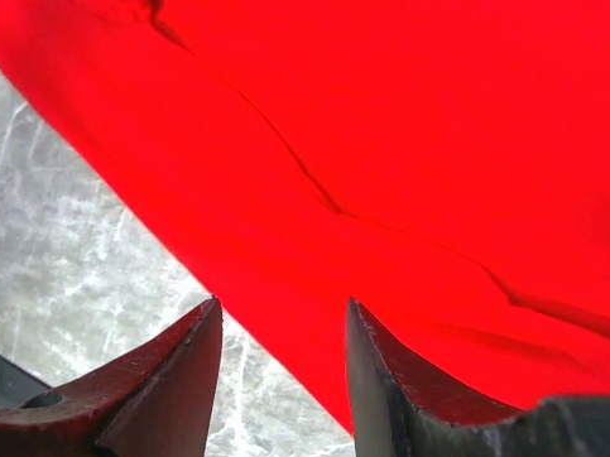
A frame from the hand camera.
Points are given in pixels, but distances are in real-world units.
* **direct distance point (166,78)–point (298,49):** 9.1cm
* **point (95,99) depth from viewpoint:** 34.0cm
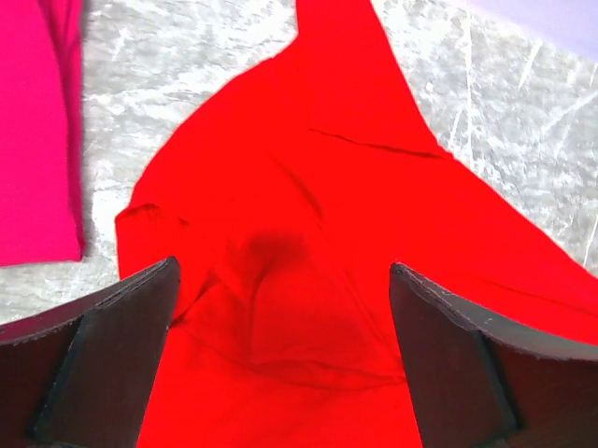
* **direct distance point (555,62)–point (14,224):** 52.3cm
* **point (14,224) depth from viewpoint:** 23.5cm
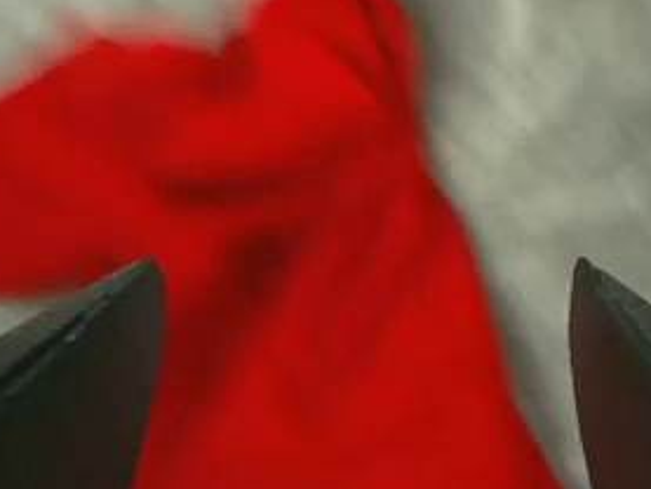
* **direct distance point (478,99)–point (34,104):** 16.0cm
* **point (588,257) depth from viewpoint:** 30.5cm
